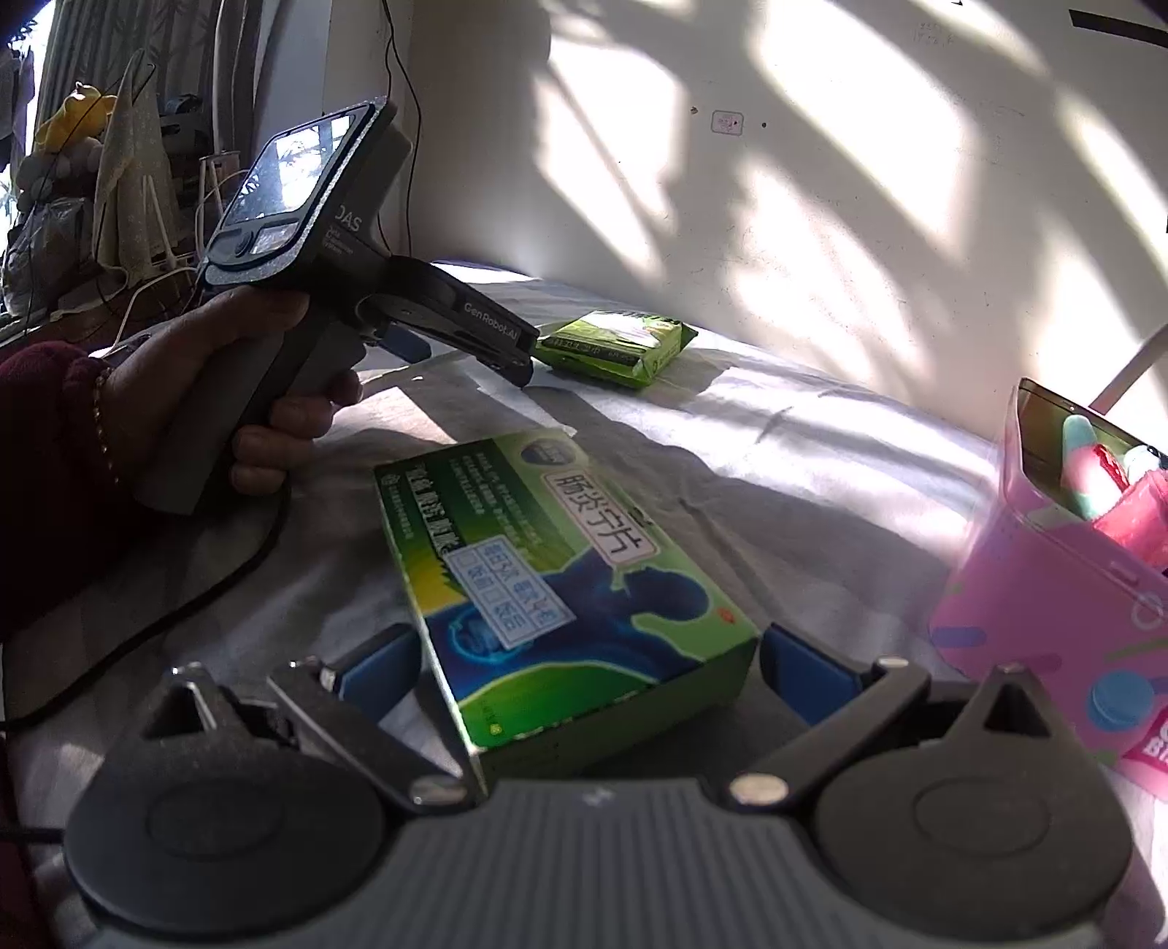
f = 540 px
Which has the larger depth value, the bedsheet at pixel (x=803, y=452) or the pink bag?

The bedsheet.

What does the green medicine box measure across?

About 6.9 cm.

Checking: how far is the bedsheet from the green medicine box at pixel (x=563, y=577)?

About 21.2 cm.

